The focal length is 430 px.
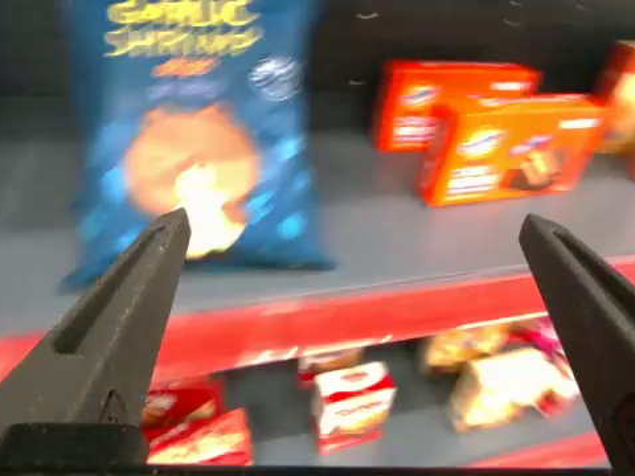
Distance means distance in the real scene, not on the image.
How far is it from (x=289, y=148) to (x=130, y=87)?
0.109 m

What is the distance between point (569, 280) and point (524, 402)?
0.695m

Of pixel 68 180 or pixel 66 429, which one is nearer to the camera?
pixel 66 429

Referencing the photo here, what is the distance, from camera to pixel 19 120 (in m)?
0.477

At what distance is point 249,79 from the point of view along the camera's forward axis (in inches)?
11.59

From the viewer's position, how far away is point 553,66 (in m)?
0.585

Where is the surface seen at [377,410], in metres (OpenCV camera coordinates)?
(0.089, 0.253, 0.628)

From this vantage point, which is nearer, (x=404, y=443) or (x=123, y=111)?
(x=123, y=111)

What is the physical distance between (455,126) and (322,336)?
0.216m

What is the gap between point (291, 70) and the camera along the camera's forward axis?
30.8 centimetres

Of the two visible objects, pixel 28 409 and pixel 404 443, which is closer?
pixel 28 409

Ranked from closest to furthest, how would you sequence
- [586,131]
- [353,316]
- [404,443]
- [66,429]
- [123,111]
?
[66,429] → [123,111] → [353,316] → [586,131] → [404,443]

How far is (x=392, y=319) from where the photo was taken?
1.172 feet

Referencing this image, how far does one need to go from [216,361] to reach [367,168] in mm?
269

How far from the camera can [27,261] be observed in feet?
1.098

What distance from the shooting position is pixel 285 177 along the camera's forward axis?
1.015 ft

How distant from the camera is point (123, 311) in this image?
83 millimetres

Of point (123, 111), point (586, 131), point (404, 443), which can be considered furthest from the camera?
point (404, 443)

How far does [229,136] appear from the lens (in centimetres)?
29.1

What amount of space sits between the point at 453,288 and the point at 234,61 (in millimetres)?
245

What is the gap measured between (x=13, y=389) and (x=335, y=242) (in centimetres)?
31.9

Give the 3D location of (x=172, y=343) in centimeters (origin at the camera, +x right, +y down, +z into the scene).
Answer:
(-10.1, 7.4, 30.3)

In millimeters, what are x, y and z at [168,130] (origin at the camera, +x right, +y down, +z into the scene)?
(-96, -69, 279)
